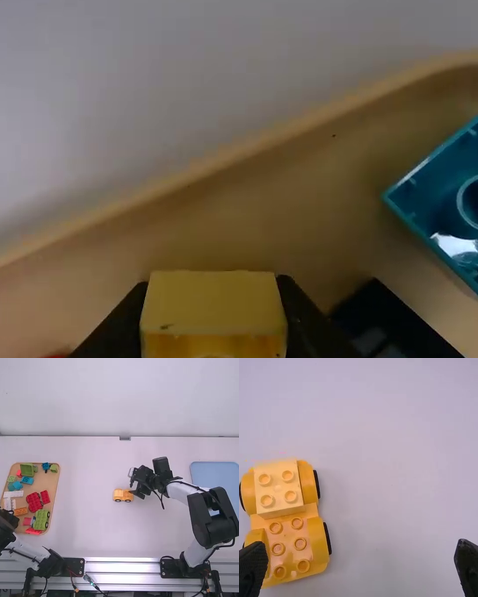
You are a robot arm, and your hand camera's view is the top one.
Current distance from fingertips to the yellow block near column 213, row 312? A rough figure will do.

18 mm

